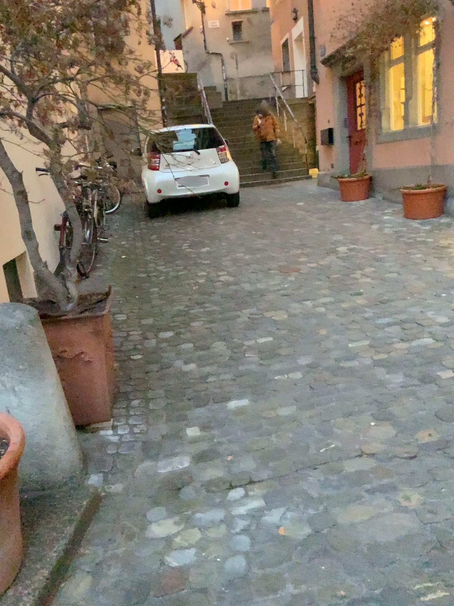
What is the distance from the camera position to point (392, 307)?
3.48 meters

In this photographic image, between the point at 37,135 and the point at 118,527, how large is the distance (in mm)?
1369

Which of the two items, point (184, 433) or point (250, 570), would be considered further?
point (184, 433)

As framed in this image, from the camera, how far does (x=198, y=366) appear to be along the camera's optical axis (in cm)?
300

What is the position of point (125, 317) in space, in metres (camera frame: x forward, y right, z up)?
(3.94, -0.79, -0.16)

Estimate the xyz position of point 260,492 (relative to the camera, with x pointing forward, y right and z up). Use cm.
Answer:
(187, 13, -73)

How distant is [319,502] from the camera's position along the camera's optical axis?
177cm

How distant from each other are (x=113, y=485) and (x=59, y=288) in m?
0.93

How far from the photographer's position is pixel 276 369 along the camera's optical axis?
2.85m

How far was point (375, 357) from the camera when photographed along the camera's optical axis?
9.24ft

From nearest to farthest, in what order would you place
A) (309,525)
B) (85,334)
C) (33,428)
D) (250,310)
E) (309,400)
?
(309,525) < (33,428) < (85,334) < (309,400) < (250,310)

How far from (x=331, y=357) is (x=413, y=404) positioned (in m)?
0.66

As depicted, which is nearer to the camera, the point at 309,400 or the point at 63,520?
the point at 63,520

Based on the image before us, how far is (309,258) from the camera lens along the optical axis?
4.98 m

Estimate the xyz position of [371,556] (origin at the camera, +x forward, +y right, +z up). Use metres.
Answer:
(1.53, 0.44, -0.79)

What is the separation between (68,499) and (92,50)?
5.41ft

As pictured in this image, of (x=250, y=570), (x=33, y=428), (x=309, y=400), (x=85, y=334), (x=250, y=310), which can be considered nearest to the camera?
(x=250, y=570)

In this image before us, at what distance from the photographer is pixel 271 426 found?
2301 millimetres

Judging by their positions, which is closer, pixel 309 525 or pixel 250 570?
pixel 250 570

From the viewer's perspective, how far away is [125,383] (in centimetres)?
288

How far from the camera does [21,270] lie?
3805 mm

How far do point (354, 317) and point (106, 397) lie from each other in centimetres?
178

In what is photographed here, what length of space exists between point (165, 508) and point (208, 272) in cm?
322
